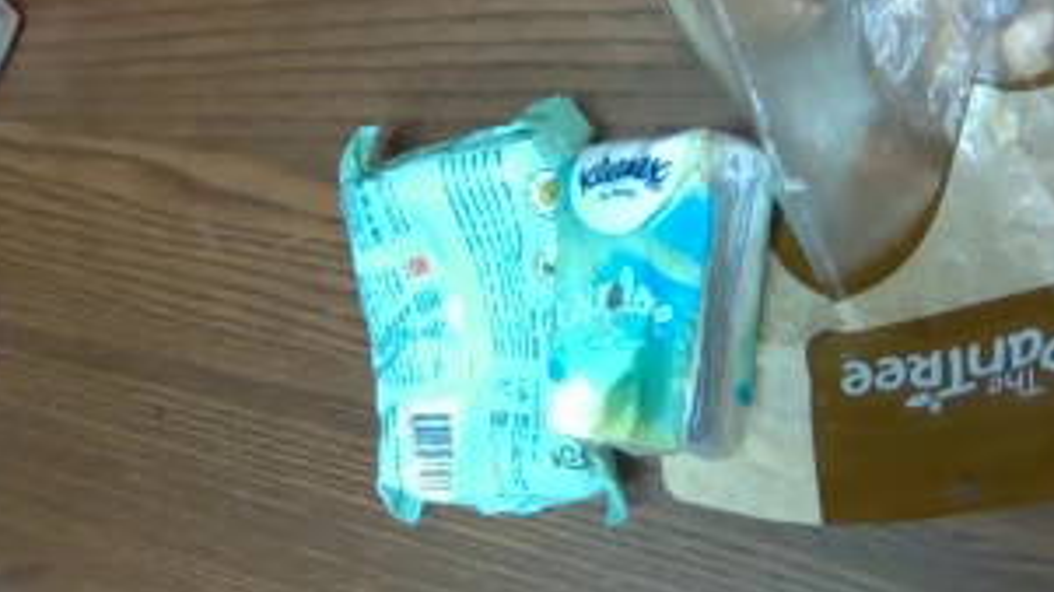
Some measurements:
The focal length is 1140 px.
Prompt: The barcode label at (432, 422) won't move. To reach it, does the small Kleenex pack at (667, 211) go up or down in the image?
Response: down

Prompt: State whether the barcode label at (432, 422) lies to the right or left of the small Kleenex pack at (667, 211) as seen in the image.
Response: left

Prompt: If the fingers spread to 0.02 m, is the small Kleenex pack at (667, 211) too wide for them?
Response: yes

